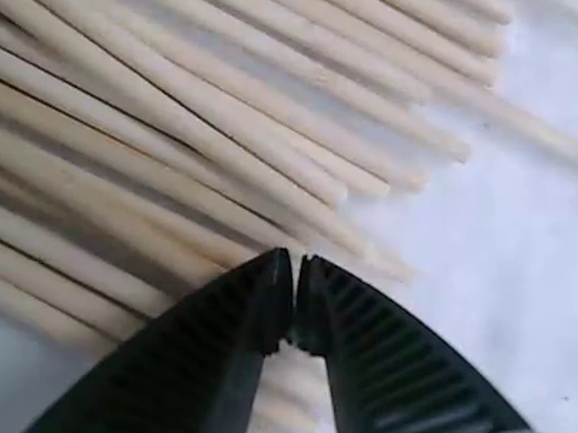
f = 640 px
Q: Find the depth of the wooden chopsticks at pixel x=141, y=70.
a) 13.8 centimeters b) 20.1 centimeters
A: a)
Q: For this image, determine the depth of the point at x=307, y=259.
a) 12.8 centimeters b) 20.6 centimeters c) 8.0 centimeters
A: a)
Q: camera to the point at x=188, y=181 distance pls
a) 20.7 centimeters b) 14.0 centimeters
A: b)
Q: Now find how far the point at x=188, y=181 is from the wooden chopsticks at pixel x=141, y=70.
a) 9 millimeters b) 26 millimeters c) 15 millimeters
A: b)
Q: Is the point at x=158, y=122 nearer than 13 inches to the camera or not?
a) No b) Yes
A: b)
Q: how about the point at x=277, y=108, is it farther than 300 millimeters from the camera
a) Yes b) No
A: b)
